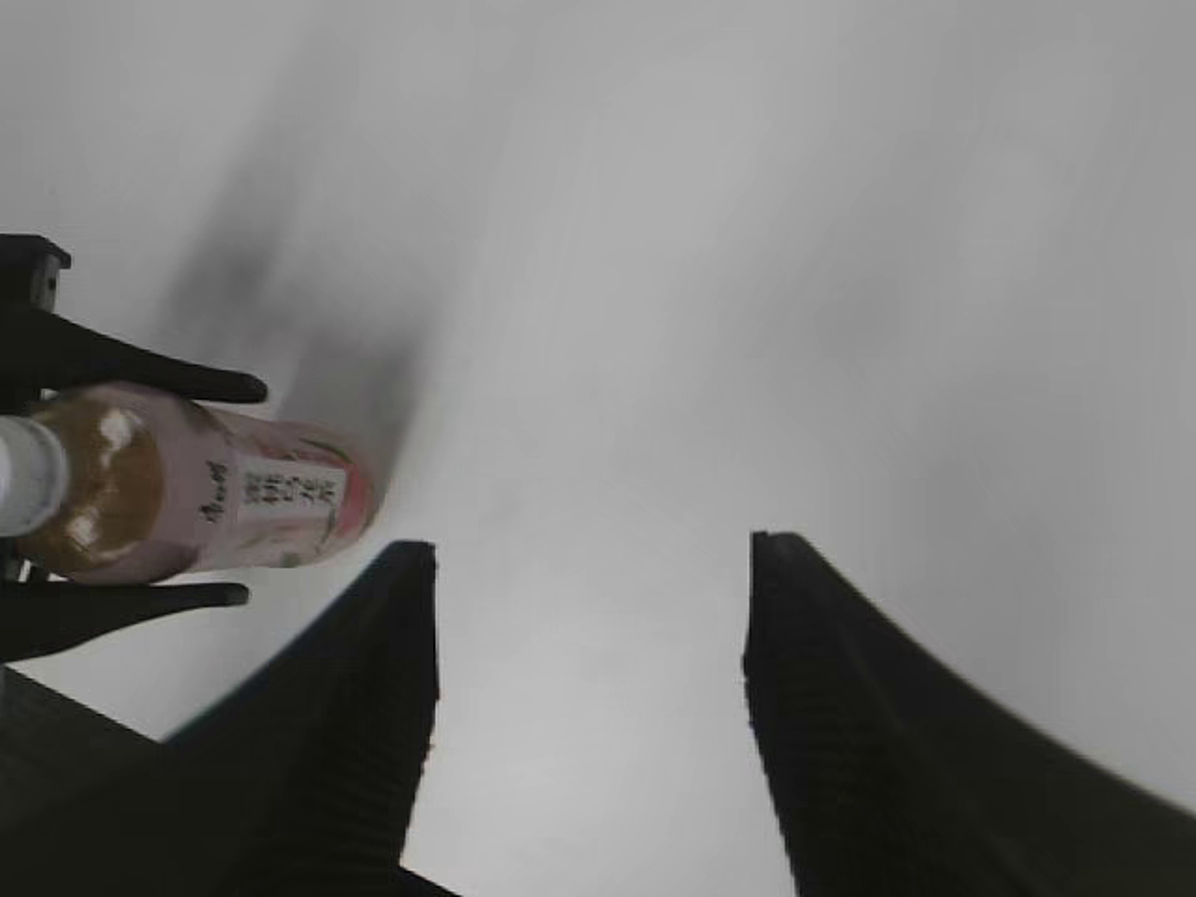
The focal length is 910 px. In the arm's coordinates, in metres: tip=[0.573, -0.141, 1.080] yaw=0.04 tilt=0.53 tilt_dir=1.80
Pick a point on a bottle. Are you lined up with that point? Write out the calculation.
Bottle: pixel (189, 490)
Where the gripper would land: (654, 530)
Offset right in the image ≈ -0.137 m
Offset up in the image ≈ 0.020 m
Image right, in the arm's axes = (cos(yaw), sin(yaw)) = (cos(0.04), sin(0.04)) = (0.999, 0.040)
Image up, in the arm's axes = (-sin(yaw), cos(yaw)) = (-0.040, 0.999)
Move = offset right × image right + offset up × image up = -0.137 × (0.999, 0.040) + 0.020 × (-0.040, 0.999) = (-0.138, 0.015) m
Target = tip + move = (0.573, -0.141) + (-0.138, 0.015) = (0.435, -0.126) m
Distance to move = √((-0.138)² + 0.015²) = 0.139 m
Lined up (within 0.02 m)? 0.139 ≥ 0.02, so no
